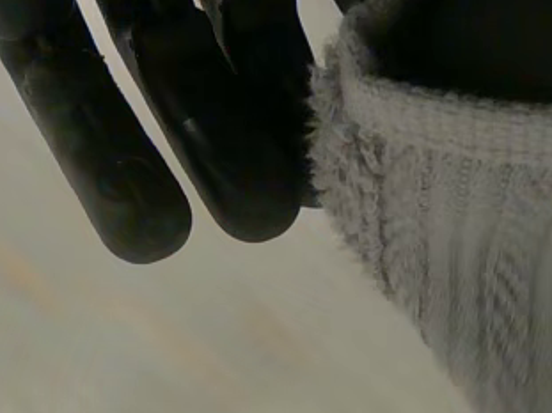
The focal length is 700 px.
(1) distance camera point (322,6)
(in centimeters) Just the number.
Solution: 58.9
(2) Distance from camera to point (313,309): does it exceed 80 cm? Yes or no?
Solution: No.
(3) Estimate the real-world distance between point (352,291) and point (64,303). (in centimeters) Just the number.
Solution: 22.8
